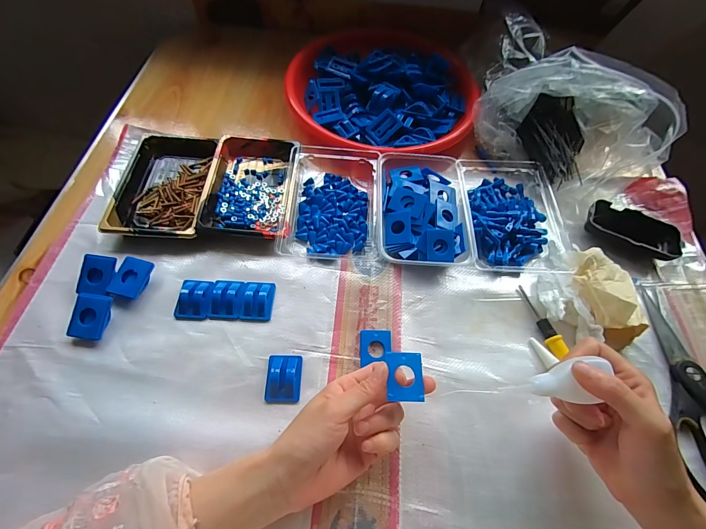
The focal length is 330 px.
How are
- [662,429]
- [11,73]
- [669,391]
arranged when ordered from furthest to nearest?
[11,73] → [669,391] → [662,429]

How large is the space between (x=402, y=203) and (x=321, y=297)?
153 millimetres

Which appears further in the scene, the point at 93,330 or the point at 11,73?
the point at 11,73

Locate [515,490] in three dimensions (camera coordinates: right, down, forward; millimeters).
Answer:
(148, 205, 301)

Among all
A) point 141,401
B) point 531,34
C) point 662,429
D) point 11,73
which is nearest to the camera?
point 662,429

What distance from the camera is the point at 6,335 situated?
1.106 feet

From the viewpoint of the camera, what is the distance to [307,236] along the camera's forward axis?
0.413 metres

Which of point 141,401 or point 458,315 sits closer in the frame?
point 141,401

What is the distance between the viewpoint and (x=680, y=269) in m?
0.422

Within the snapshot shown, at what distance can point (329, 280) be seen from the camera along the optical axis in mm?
393

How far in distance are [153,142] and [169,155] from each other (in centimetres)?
2.5

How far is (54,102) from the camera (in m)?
1.017

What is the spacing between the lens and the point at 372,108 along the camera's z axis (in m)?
0.516

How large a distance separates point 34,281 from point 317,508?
1.257 ft

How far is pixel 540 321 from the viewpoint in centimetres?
37.3

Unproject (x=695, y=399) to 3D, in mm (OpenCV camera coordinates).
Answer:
(350, 138, 339)

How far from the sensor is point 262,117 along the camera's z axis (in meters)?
0.525

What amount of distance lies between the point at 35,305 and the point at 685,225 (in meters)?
0.809

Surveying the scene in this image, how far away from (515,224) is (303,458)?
35.0 centimetres

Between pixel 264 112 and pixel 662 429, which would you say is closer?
pixel 662 429

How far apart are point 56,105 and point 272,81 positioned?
921 mm

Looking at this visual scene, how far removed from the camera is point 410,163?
0.467 m

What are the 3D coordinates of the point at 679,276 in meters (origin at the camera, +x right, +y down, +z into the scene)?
(0.411, 0.015, 0.417)
